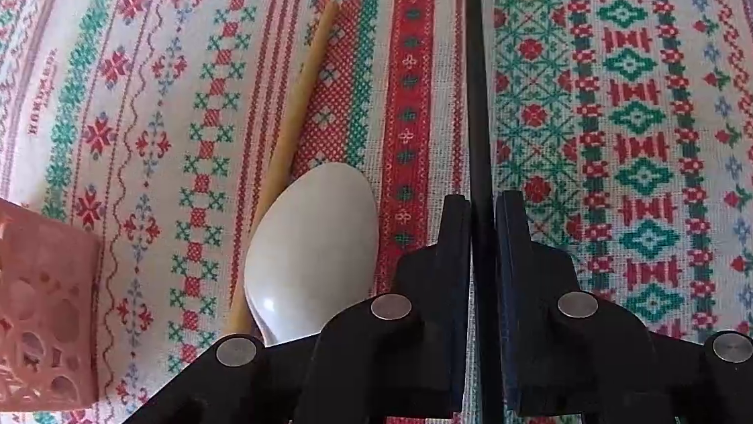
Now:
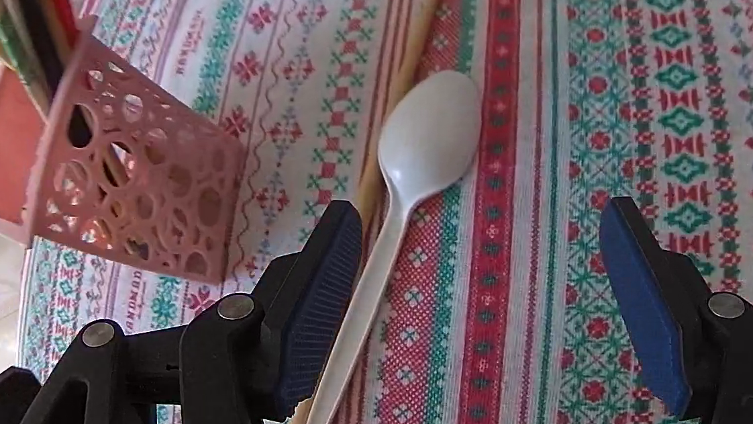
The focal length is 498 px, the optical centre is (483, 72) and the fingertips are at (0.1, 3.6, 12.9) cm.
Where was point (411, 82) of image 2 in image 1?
[286, 176]
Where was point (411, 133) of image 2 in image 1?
[283, 265]
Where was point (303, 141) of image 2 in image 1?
[161, 241]
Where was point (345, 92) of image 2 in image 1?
[205, 182]
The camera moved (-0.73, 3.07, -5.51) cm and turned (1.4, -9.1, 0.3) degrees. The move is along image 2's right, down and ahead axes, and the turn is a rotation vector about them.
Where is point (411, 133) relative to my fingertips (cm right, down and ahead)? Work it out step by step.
Match in image 1: (283, 265)
Lens distortion: too large to triangulate
Depth by eye ≈ 17.7 cm
Right of the camera = (x − centre x) × depth ÷ focal length = (411 − 483) × 17.7 ÷ 498 = -2.6 cm
Down from the camera = (y − centre y) × depth ÷ focal length = (133 − 72) × 17.7 ÷ 498 = 2.2 cm
Offset = (right, down, depth) − fingertips = (-2.6, 2.2, 17.7) − (0.1, 3.6, 12.9) = (-2.7, -1.4, 4.8) cm
Would the fingertips close on that exact spot? no
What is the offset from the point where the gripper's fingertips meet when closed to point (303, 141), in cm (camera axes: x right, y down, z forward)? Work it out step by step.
Match in image 1: (161, 241)
Lens distortion: too large to triangulate
Depth by eye ≈ 19.9 cm
Right of the camera ≈ -7.6 cm
Down from the camera ≈ 2.9 cm
Offset = (right, down, depth) − fingertips = (-7.6, 2.9, 19.9) − (0.1, 3.6, 12.9) = (-7.7, -0.7, 7.0) cm
Would the fingertips close on that exact spot? no
